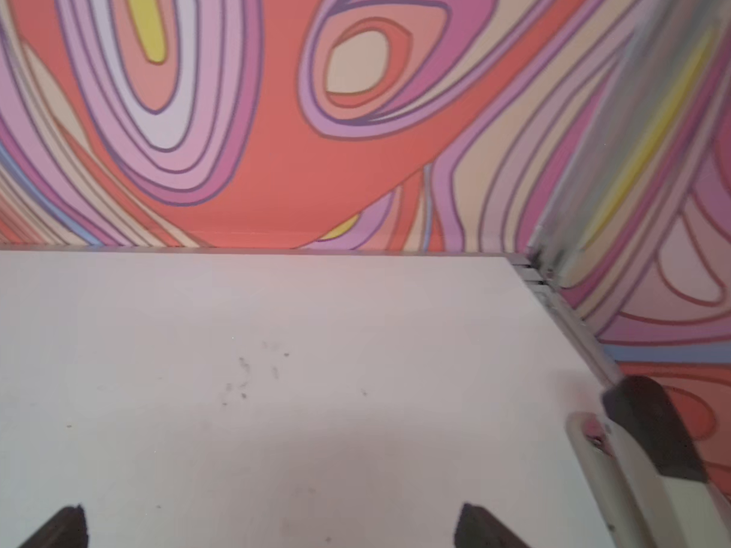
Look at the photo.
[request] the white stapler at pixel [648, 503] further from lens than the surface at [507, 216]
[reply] No.
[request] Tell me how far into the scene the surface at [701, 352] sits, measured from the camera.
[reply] Close to 40.4 cm.
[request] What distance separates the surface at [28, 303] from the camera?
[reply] Close to 32.9 cm.
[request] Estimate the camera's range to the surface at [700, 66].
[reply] The surface at [700, 66] sits about 42.8 cm away.
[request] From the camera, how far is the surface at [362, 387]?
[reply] Around 34.0 cm.
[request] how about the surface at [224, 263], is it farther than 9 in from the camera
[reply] Yes.
